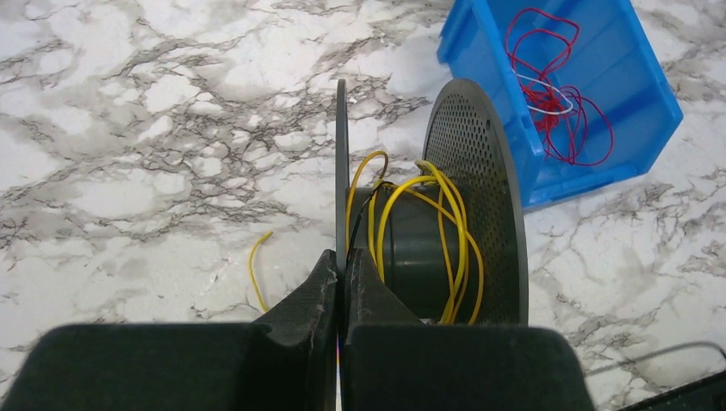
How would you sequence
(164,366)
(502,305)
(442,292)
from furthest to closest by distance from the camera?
(442,292), (502,305), (164,366)

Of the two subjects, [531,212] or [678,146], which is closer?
[531,212]

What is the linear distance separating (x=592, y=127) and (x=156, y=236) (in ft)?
1.60

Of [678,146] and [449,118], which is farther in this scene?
[678,146]

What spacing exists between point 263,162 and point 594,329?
0.40 meters

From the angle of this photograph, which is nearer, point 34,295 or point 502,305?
point 502,305

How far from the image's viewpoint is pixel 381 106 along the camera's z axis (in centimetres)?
43.0

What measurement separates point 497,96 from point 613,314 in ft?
0.89

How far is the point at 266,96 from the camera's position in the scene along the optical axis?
0.42 m

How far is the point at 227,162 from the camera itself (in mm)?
401

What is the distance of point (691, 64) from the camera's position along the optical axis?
0.48m

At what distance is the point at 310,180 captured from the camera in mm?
405

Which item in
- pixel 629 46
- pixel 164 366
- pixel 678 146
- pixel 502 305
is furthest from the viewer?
pixel 678 146

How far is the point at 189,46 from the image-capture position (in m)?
0.43

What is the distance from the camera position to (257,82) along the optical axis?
1.390 ft

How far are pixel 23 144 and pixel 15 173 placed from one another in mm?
32

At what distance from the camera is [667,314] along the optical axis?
407 millimetres

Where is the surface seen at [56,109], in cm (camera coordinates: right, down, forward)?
(-32.7, -10.2, 39.8)

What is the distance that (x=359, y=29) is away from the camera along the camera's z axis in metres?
0.45

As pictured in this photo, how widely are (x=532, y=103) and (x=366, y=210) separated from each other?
0.35m

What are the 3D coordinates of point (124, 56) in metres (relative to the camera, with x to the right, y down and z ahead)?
(-0.267, -0.166, 0.417)

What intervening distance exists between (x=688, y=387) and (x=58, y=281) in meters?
0.66

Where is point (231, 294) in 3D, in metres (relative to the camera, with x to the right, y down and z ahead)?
(-0.132, 0.089, 0.373)
